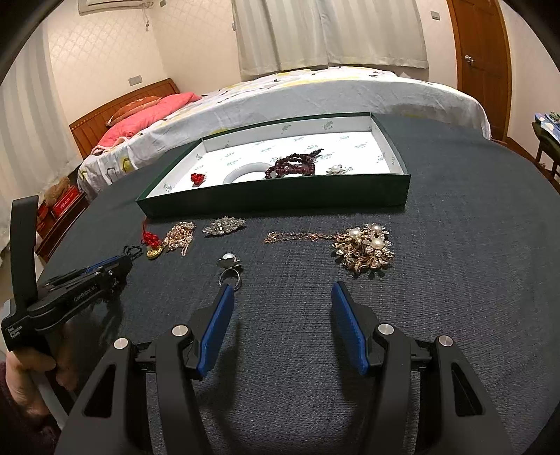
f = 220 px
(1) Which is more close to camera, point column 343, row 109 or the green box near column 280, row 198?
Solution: That would be the green box near column 280, row 198.
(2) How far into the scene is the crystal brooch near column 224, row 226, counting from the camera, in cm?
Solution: 20.3cm.
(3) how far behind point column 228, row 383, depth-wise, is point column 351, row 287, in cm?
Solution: Depth difference is 3.2cm.
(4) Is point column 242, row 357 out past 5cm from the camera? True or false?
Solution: True
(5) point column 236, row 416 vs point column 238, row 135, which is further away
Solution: Point column 238, row 135, I'd say.
